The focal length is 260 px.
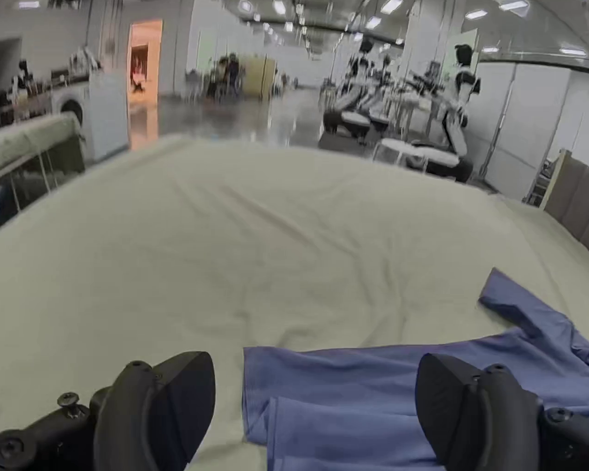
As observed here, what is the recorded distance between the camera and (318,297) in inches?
13.89

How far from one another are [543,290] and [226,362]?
0.664 m

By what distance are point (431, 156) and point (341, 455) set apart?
2.680 meters

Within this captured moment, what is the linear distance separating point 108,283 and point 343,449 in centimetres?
36.1

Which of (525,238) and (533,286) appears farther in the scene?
(525,238)

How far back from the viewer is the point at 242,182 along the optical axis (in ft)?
2.145

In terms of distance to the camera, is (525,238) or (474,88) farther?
(474,88)

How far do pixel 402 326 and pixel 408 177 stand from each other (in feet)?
2.479

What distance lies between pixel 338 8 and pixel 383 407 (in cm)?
891.9

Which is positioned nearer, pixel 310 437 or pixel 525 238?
pixel 310 437

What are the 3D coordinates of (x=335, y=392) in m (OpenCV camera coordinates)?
(0.038, 0.156, 0.227)

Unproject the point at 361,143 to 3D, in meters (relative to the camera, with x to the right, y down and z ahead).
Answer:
(0.926, -1.305, 3.451)

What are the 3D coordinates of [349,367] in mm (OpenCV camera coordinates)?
(56, 141, 252)

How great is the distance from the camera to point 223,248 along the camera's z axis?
42.0 centimetres

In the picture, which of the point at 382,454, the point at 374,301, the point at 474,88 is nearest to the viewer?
the point at 382,454

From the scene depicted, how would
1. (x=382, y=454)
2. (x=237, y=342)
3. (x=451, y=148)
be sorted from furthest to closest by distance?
(x=451, y=148) > (x=237, y=342) > (x=382, y=454)

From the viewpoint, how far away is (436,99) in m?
2.117

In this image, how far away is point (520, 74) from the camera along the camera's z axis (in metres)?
2.027

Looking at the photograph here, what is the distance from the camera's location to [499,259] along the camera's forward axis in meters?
0.498

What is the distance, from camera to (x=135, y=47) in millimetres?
5258

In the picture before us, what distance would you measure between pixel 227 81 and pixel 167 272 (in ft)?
24.090

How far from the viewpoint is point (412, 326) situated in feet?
1.047

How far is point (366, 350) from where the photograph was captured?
27.4 centimetres
